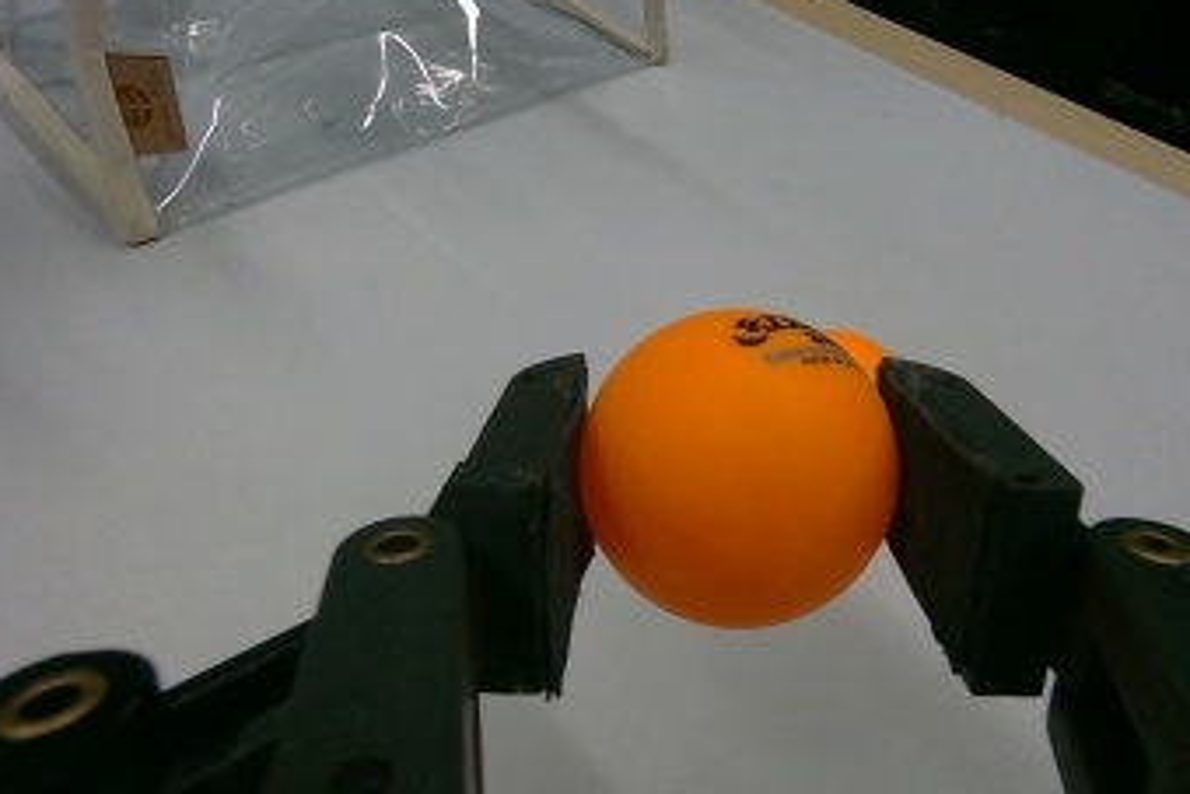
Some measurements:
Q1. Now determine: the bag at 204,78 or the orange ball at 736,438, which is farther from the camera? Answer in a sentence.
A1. Checking the bag at 204,78 against the orange ball at 736,438, the farther from the camera turns out to be the bag.

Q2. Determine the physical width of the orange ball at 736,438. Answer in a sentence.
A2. The orange ball at 736,438 is approximately 0.036 m in width.

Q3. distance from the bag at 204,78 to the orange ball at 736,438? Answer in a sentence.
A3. The segment joining the bag at 204,78 and the orange ball at 736,438 has a length of 0.358 m.

